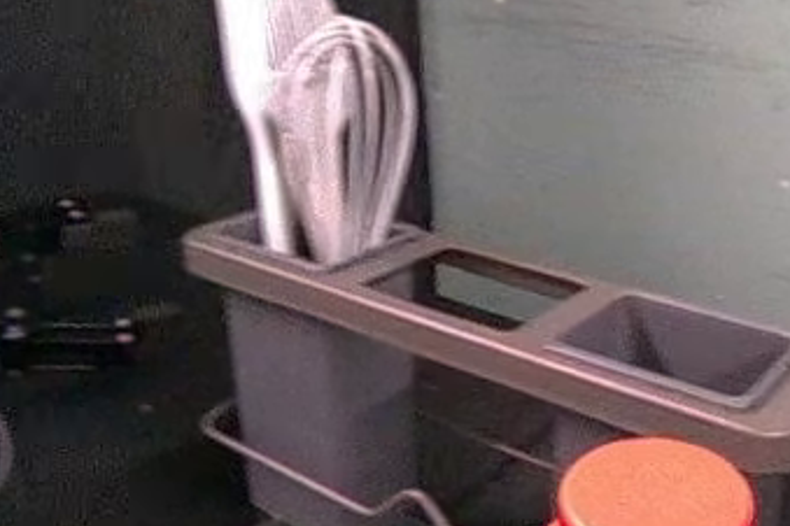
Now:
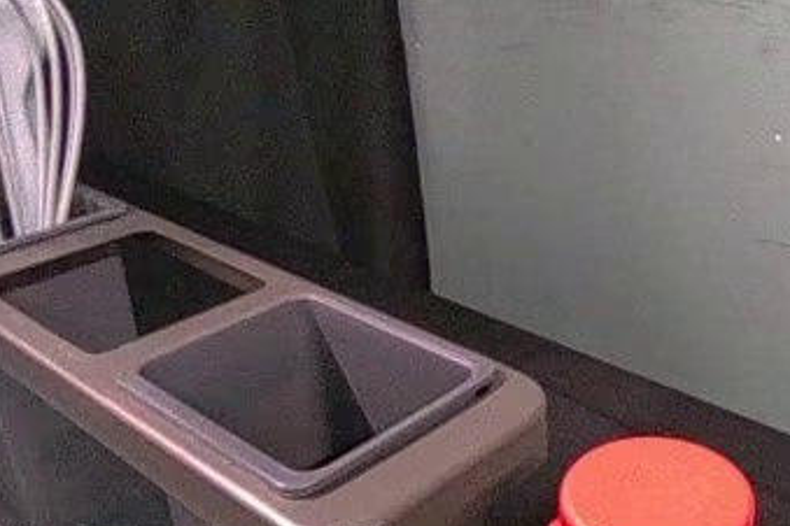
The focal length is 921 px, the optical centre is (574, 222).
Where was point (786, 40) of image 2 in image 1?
out of view
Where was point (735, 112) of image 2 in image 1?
[747, 161]
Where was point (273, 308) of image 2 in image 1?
[614, 300]
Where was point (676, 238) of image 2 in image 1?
[687, 273]
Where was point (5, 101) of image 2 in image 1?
[328, 145]
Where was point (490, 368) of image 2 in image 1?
out of view
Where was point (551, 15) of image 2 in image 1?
[575, 71]
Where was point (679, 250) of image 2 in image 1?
[689, 284]
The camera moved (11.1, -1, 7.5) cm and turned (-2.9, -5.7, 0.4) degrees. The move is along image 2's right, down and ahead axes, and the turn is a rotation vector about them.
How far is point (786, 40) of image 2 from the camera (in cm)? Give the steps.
Match in image 1: out of view, so can't triangulate
Depth by eye ≈ 69.7 cm
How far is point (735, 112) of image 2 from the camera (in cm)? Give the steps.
Match in image 1: (747, 161)
Lens distortion: small
Without the rotation = (747, 161) rotated by (2.9, 5.7, -0.4) degrees = (844, 110)
Shift in x = 844 - 735 = 109 px
Pixels from centre = 844 - 574 = 270 px
Depth = (focal length × move right - pixels from centre × move ahead) / shift = (921 × 11.1 - 270 × 7.5) / 109 = (10223.1 - 2025) / 109 = 8198.1 / 109 = 75.2 cm
